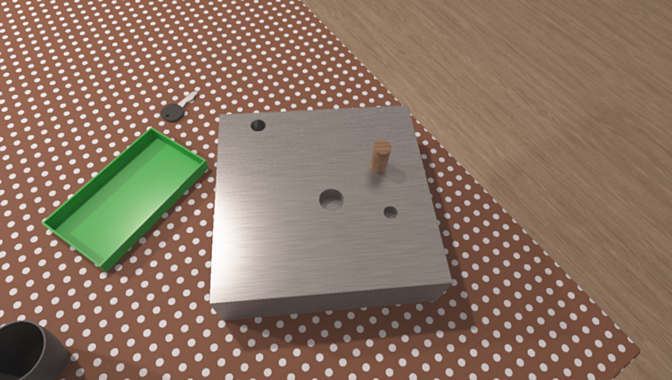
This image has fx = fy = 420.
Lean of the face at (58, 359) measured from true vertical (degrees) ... 10
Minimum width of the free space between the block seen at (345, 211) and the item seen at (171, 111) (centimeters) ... 7.4
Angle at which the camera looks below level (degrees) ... 59
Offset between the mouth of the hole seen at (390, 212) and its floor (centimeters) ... 1.0
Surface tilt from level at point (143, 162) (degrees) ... 0
